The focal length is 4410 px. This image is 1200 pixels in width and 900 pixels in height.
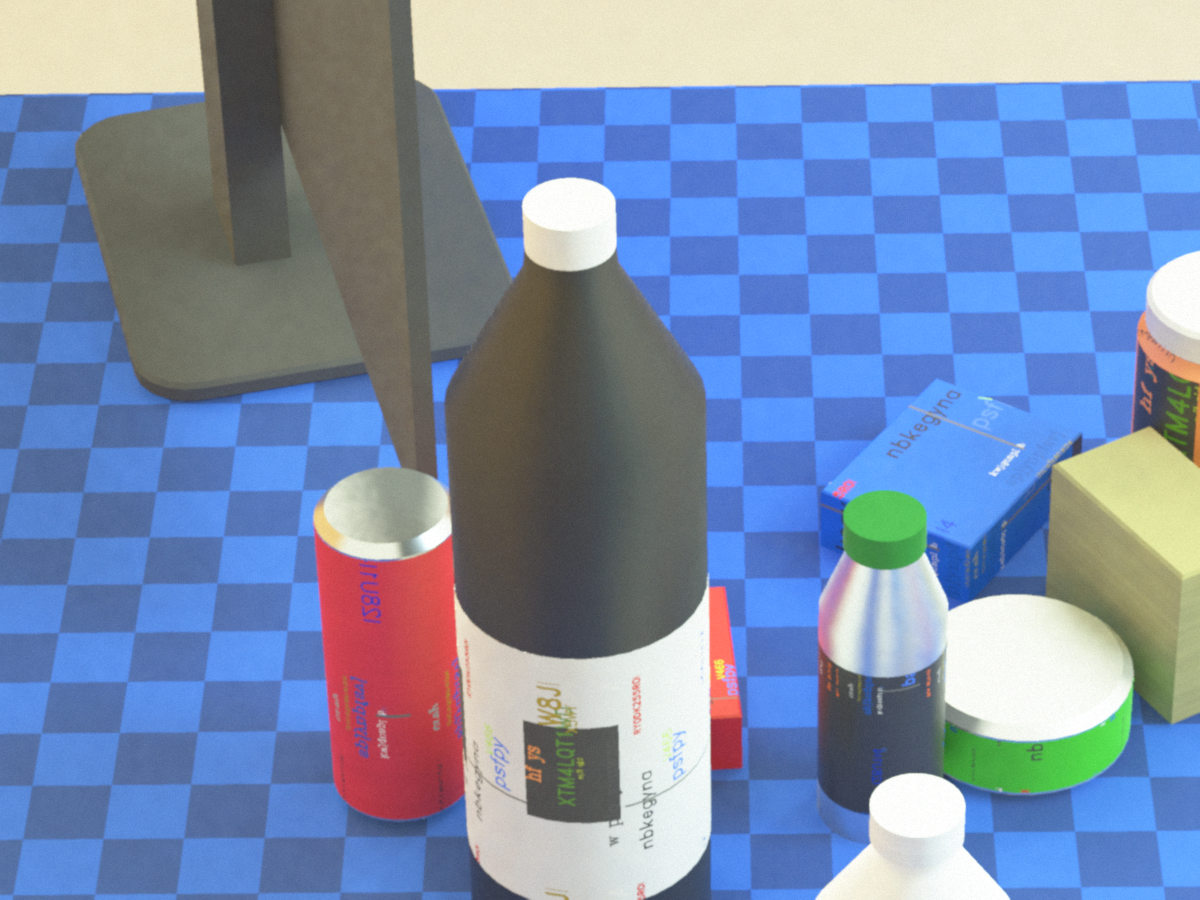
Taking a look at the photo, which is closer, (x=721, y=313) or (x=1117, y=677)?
(x=1117, y=677)

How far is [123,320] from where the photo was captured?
75.04 inches

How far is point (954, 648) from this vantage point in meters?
1.677

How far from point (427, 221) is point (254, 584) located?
250 mm

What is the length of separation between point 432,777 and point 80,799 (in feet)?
0.454

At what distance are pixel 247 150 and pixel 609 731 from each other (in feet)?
1.561

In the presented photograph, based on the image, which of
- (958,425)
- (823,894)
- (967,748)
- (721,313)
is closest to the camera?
(823,894)

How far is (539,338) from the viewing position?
4.720 ft

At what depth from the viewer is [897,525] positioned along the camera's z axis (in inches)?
61.88

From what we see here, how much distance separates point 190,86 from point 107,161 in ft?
5.295

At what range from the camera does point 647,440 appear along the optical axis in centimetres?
144.9

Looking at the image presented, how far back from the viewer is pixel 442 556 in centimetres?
158.8

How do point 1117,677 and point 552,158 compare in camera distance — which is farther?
point 552,158

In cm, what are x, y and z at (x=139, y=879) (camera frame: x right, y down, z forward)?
(-17.1, 16.0, 163.6)

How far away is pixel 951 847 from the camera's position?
139.3cm

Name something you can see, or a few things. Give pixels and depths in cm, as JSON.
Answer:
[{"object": "monitor", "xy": [250, 233], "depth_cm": 192.6}, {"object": "bottle", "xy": [581, 577], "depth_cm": 146.9}]

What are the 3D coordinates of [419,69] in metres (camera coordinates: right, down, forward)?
(-0.148, -0.312, 3.617)

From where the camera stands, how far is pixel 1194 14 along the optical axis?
365.7cm
